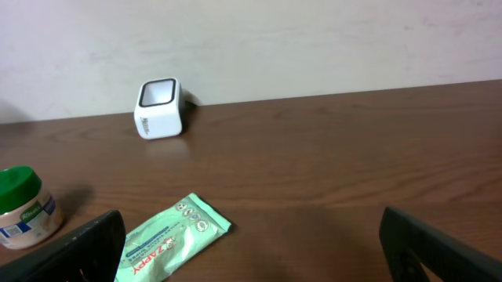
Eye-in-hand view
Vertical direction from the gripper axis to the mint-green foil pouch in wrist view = down
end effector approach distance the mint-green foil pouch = 13.4 cm
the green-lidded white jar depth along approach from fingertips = 15.8 cm
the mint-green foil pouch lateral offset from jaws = left by 7.8 cm
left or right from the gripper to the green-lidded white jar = left
